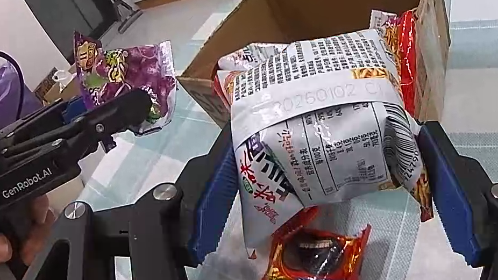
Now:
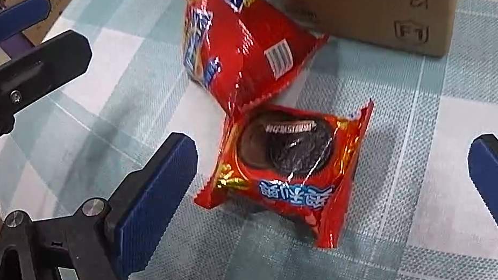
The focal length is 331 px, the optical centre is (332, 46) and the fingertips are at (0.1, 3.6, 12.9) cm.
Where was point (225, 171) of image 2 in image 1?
[274, 272]
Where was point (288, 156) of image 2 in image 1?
[315, 262]
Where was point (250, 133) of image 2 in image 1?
[289, 249]
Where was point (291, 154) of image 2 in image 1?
[316, 261]
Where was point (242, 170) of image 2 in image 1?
[285, 271]
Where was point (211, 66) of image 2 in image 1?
[260, 208]
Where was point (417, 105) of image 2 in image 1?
[405, 222]
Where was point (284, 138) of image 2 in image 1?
[312, 251]
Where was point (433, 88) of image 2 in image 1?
[416, 210]
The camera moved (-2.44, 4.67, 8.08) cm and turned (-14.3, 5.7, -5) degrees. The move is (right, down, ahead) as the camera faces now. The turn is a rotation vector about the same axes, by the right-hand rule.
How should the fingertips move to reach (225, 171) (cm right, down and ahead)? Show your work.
Same point in image 1: (274, 272)
Lens distortion: too large to triangulate
Depth by eye ≈ 14.3 cm
Right of the camera ≈ -5.1 cm
Down from the camera ≈ 5.9 cm
From the fingertips = (right, down, depth) - fingertips = (-5.1, 5.9, 14.3) - (0.1, 3.6, 12.9) = (-5.2, 2.3, 1.4) cm
Would the fingertips close on that exact spot? no
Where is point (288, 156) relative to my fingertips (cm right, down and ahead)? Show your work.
Same point in image 1: (315, 262)
Lens distortion: too large to triangulate
Depth by eye ≈ 14.1 cm
Right of the camera ≈ -2.0 cm
Down from the camera ≈ 4.9 cm
From the fingertips = (right, down, depth) - fingertips = (-2.0, 4.9, 14.1) - (0.1, 3.6, 12.9) = (-2.1, 1.3, 1.2) cm
Would the fingertips close on that exact spot? maybe
